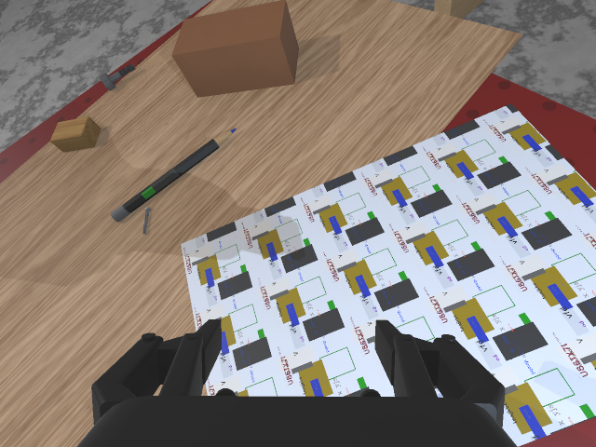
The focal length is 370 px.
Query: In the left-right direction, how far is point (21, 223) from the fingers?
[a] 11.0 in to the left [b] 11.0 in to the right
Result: [a] 11.0 in to the left
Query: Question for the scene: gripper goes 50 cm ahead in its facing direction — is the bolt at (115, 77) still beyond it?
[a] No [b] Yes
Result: [a] No
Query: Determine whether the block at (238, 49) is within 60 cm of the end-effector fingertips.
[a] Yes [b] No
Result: [a] Yes
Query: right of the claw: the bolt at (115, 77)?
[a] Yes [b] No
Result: [b] No
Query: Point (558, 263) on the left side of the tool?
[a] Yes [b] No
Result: [b] No
